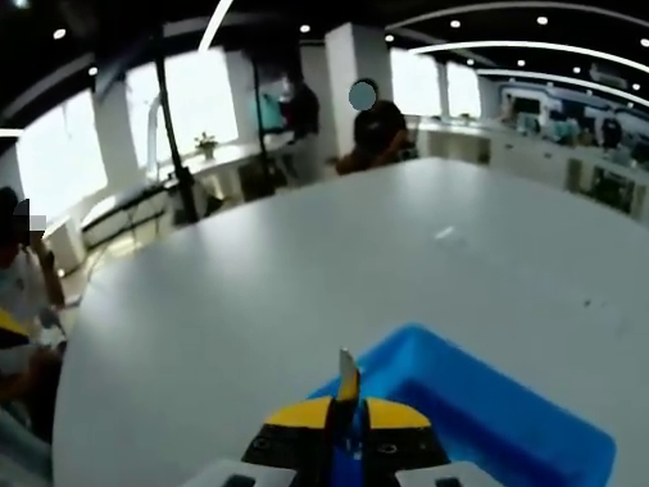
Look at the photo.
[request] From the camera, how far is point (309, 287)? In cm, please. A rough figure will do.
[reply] 31 centimetres.
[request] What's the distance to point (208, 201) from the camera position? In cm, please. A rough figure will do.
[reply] 212 centimetres.
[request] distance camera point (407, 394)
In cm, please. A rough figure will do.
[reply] 17 centimetres.
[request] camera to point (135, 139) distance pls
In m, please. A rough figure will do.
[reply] 3.09 metres.
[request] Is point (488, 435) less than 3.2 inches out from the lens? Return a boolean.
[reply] False
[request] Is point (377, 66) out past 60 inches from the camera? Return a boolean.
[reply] True
